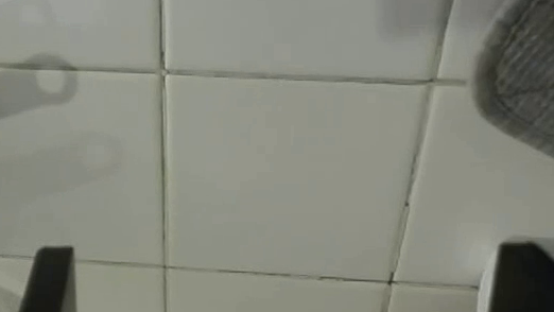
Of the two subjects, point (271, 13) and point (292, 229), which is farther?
point (292, 229)

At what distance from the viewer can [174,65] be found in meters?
0.331

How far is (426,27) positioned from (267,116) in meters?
0.074

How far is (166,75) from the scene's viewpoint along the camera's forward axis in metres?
0.334

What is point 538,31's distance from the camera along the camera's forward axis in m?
0.316

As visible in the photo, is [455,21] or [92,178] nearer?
[455,21]

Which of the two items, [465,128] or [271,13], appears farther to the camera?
[465,128]

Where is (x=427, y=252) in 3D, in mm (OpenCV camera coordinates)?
(70, 46, 387)

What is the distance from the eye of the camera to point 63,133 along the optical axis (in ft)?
1.150

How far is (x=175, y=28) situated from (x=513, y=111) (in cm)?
14.1

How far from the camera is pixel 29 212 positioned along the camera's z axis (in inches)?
14.81

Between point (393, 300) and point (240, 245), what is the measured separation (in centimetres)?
8.3

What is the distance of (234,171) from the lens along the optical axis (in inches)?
14.24

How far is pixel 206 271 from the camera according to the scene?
39.7 cm

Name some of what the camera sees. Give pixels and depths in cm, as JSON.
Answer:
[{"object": "white tiled counter", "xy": [287, 161], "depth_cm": 35.9}]

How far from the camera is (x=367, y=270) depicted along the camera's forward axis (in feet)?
1.294

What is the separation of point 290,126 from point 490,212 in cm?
10.1

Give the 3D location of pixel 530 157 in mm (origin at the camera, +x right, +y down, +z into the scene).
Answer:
(106, 1, 357)
